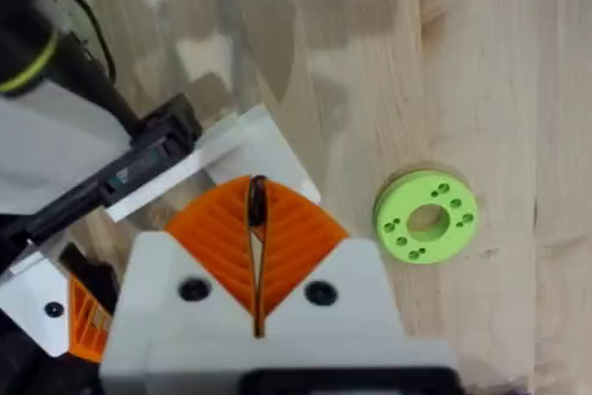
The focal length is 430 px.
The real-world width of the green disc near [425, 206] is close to 0.09 meters.
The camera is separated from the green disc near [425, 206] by 0.40 meters.
